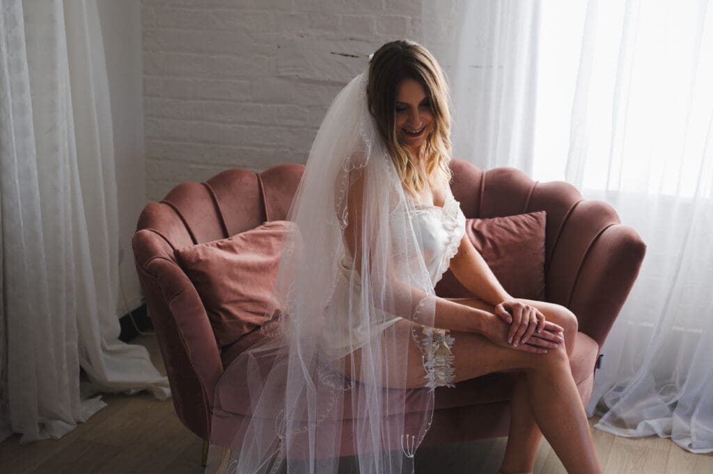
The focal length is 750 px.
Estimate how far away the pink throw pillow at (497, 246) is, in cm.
228.1
